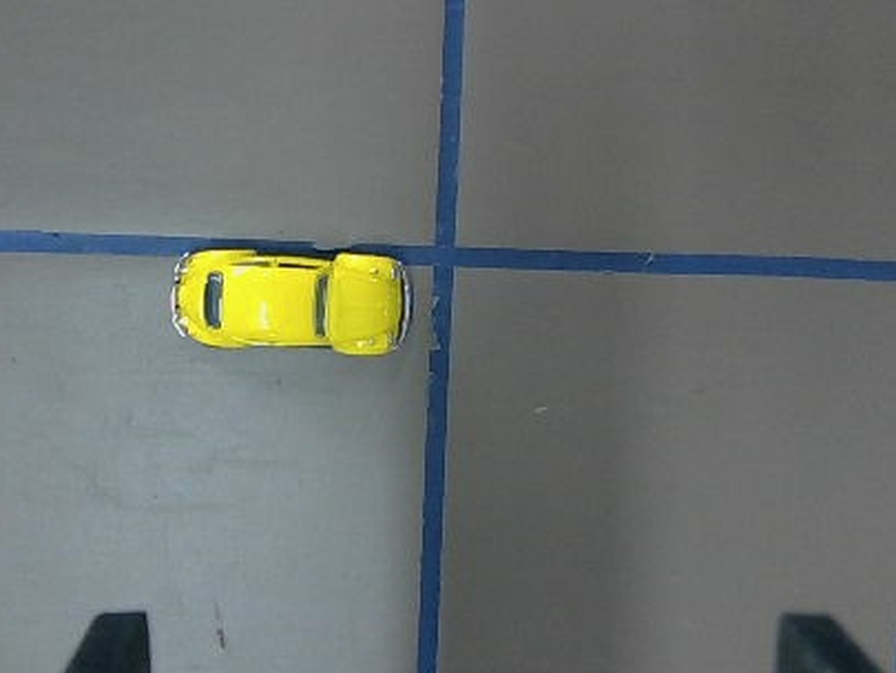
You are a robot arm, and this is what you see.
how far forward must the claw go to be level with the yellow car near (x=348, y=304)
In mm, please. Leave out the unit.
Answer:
317
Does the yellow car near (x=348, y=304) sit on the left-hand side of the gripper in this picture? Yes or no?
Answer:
yes
